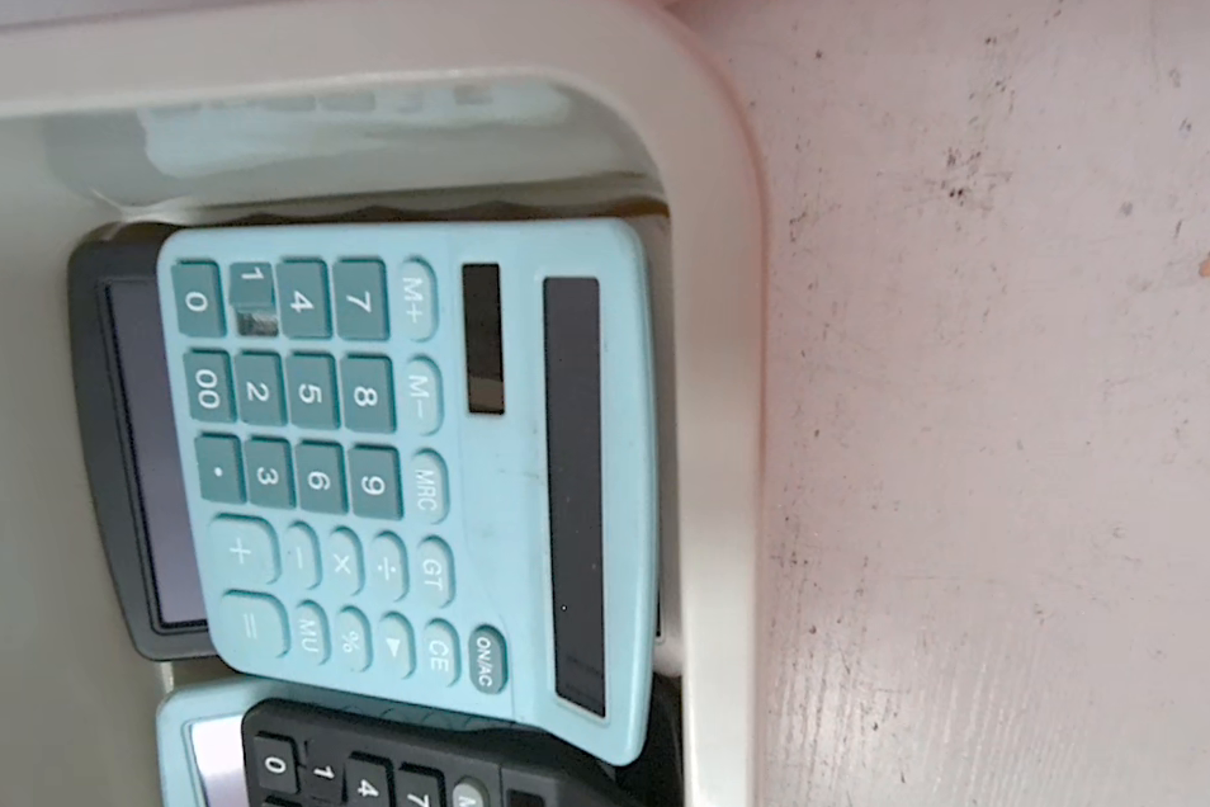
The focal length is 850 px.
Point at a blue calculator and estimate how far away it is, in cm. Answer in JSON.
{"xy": [416, 386], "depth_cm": 20.1}
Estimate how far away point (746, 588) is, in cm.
13.3
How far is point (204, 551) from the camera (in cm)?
23.7
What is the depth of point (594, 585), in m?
0.197
